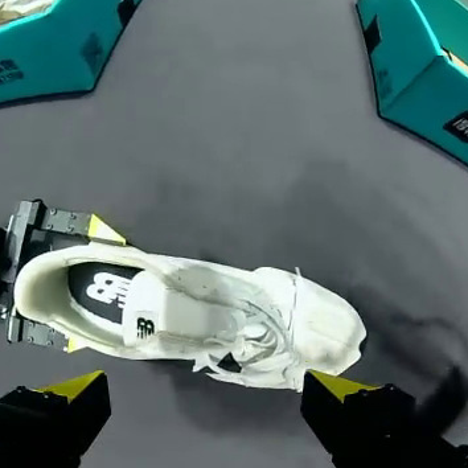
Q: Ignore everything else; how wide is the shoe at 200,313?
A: 6.9 cm.
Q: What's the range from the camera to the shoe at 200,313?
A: 18.3 cm.
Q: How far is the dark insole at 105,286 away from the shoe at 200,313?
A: 9.7 cm.
